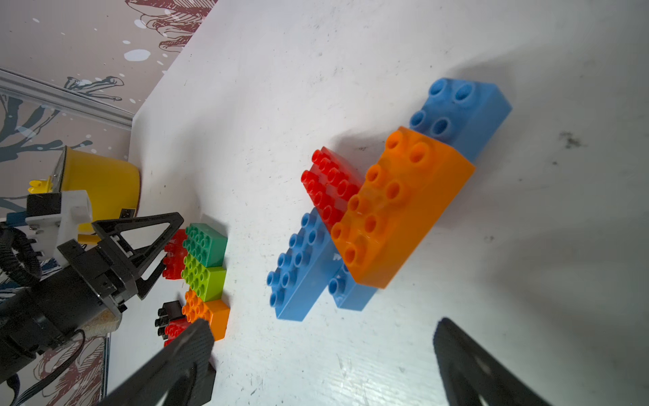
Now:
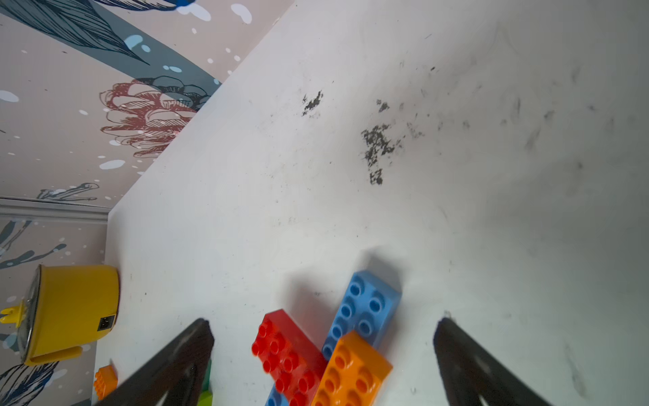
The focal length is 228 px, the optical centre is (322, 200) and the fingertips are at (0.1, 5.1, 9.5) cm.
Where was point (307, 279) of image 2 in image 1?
[351, 135]
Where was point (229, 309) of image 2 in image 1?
[251, 184]
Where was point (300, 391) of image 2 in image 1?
[337, 206]
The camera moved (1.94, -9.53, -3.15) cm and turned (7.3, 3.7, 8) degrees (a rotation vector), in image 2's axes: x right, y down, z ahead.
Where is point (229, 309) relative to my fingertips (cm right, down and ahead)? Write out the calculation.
Match in image 1: (251, 184)
Lens distortion: small, but non-square pixels can throw off triangulation
Depth ≈ 27.7 cm
Right of the camera ≈ -11.4 cm
Down from the camera ≈ 12.3 cm
Offset = (right, down, depth) - fingertips = (-11.4, 12.3, 27.7) - (0.1, 5.1, 9.5) = (-11.5, 7.2, 18.2) cm
Would closing now pinch that exact spot? no
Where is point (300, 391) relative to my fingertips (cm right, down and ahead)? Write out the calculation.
Match in image 1: (337, 206)
Lens distortion: small, but non-square pixels can throw off triangulation
Depth ≈ 15.3 cm
Right of the camera ≈ -1.5 cm
Down from the camera ≈ 12.0 cm
Offset = (right, down, depth) - fingertips = (-1.5, 12.0, 15.3) - (0.1, 5.1, 9.5) = (-1.6, 6.9, 5.8) cm
Would closing now pinch that exact spot? no
